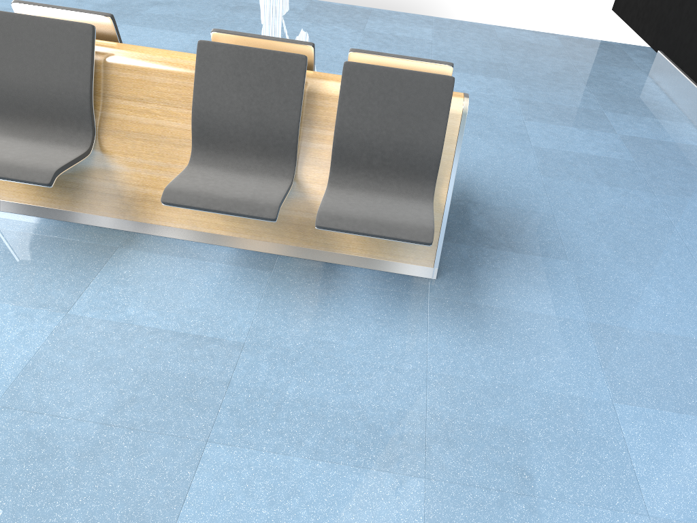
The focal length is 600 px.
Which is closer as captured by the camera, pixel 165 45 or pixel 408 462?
pixel 408 462

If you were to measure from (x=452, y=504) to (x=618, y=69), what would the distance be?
5.69 metres

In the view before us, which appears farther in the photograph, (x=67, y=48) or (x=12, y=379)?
(x=67, y=48)

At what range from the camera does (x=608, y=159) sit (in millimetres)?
4330

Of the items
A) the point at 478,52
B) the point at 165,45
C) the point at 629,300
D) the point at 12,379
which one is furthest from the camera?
the point at 478,52

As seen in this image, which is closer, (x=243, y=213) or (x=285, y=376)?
(x=285, y=376)

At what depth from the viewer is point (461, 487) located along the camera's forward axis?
199cm

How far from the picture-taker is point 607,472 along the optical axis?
210 centimetres

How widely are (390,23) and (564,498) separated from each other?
5.93 meters

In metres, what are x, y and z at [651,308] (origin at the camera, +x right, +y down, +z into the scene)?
(1.46, 0.23, 2.91)

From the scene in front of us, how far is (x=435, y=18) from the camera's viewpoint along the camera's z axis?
23.8ft

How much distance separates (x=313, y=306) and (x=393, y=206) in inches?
22.1

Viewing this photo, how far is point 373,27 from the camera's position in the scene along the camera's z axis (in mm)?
6580

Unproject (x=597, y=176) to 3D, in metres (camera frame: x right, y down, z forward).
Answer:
(1.68, -0.57, 4.07)

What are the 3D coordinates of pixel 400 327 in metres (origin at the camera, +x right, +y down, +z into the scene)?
(0.22, 0.29, 2.60)

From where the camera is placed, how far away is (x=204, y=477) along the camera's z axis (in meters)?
1.92

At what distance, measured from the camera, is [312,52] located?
2.82m

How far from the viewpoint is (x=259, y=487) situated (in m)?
1.91

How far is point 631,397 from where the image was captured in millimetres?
2408

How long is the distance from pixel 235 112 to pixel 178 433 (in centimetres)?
142

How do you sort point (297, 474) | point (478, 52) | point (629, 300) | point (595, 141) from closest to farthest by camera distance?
point (297, 474) < point (629, 300) < point (595, 141) < point (478, 52)

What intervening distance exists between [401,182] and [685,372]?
1464 millimetres

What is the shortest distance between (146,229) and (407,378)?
149 cm
